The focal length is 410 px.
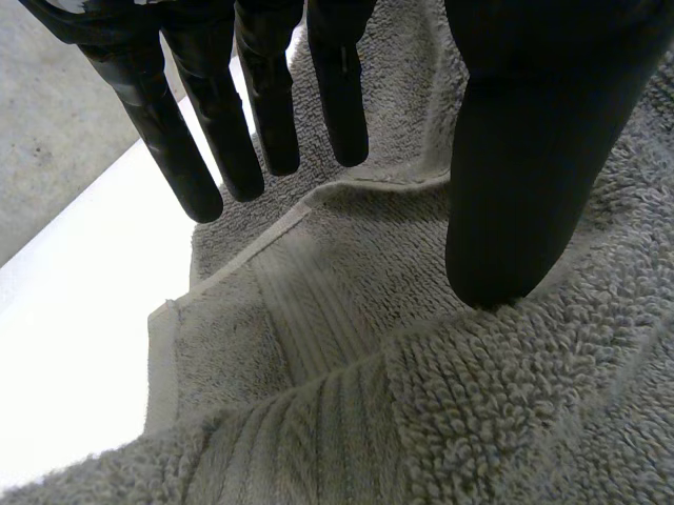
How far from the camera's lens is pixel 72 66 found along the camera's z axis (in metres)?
0.629

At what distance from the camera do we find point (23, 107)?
1.869 ft

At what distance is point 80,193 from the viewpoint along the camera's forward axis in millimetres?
621

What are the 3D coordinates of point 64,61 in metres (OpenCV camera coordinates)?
(-0.414, -0.295, 0.621)

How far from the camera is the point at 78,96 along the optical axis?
0.633 metres

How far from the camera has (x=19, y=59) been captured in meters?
0.571

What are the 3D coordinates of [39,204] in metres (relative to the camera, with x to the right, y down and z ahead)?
(-0.419, -0.072, 0.575)

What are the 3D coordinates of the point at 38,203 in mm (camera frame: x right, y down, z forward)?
(-420, -74, 574)

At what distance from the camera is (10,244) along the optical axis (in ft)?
1.772

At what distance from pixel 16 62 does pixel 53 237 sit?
0.254m

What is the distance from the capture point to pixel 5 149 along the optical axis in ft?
1.797

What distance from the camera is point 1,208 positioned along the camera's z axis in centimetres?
53.7

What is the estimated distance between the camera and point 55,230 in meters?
0.551
